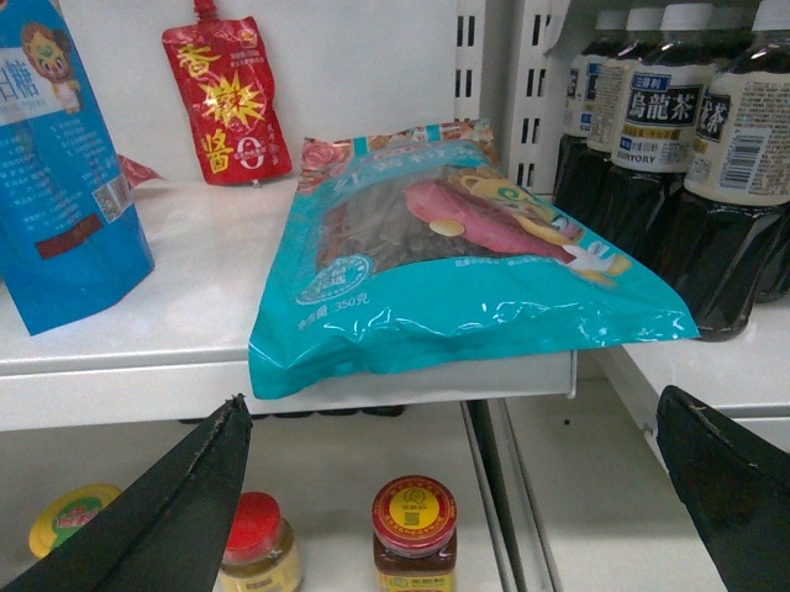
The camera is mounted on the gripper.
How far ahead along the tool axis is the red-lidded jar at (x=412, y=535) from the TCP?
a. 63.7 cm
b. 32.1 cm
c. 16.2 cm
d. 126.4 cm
c
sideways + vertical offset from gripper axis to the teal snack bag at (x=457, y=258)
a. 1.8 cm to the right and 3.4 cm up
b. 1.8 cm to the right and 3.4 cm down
b
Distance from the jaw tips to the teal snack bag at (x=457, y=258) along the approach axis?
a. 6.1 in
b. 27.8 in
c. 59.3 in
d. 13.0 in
a
